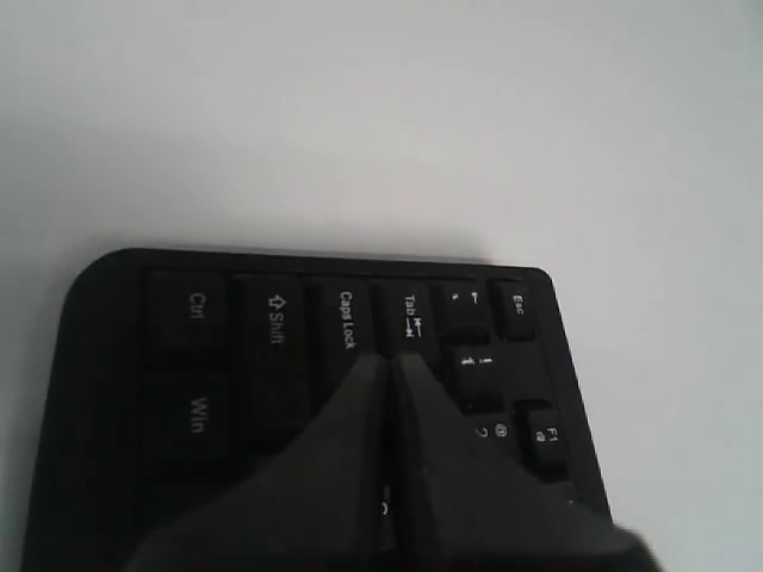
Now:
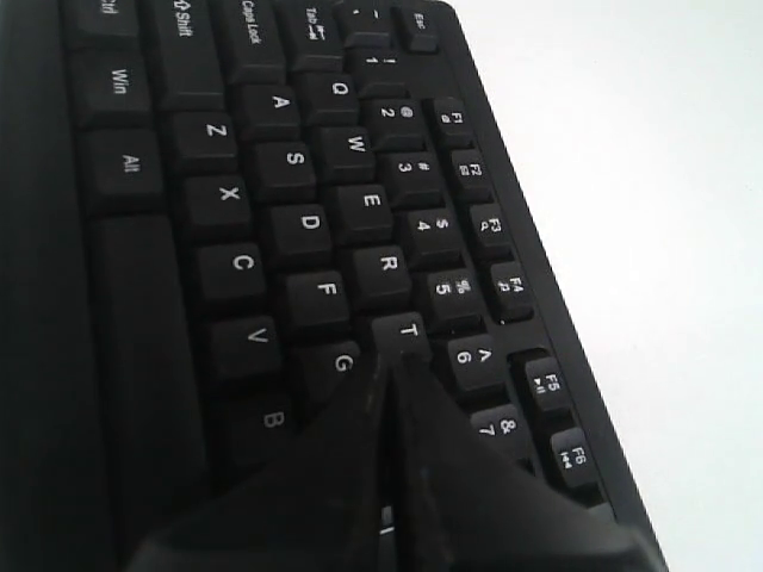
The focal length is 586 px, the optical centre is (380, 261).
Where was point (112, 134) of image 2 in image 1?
[182, 491]
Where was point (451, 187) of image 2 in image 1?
hidden
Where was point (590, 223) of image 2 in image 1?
[666, 521]
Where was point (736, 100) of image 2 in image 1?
out of view
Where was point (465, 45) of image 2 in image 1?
[560, 326]
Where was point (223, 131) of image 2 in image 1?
hidden
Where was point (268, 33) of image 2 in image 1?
[364, 333]
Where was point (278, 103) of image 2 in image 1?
hidden
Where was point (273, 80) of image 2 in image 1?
hidden
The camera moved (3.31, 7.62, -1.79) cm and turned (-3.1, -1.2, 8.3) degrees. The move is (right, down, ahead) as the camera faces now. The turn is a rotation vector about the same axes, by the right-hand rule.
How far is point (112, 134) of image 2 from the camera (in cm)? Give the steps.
In image 1: (182, 491)
Lens distortion: small
Corrected for the turn = (182, 491) rotated by (3.1, 1.2, -8.3) degrees = (231, 478)
Shift in y = 478 - 134 = 344 px
Pixels from centre = 478 - 261 = 217 px
Depth = (focal length * move down - pixels from centre * move ahead) / shift = (586 * 7.62 - 217 * (-1.79)) / 344 = (4465.32 - (-388.43)) / 344 = 4853.75 / 344 = 14.1 cm
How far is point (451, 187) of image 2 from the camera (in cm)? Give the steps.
In image 1: hidden, so can't triangulate
Depth ~ 17.4 cm
